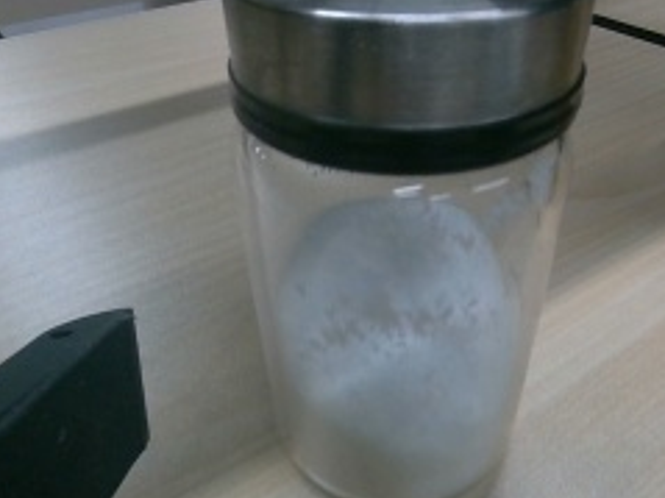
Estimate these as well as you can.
The point at (582, 179) and the point at (90, 84): how much farther off is the second one (cm)? Tell me briefly.
Just about 8.5 cm.
Check whether the point at (332, 435) lies at a greater depth than the point at (658, 23). Write 1 for yes and 0 for no.
0
How far does the camera sit from the point at (518, 435) (cm)? Tell me briefly.
11.6 cm, roughly.
What distance is the point at (530, 382) from the camera at (cm)? Tell me briefly.
Looks like 12.7 cm.
Please report the distance between the lens and the point at (627, 34). I need it in cm. Tell me briefly.
The depth is 32.7 cm.
How far does the point at (530, 382) sit from the point at (332, 435) (cm)? Tell me briefly.
roughly 5.2 cm
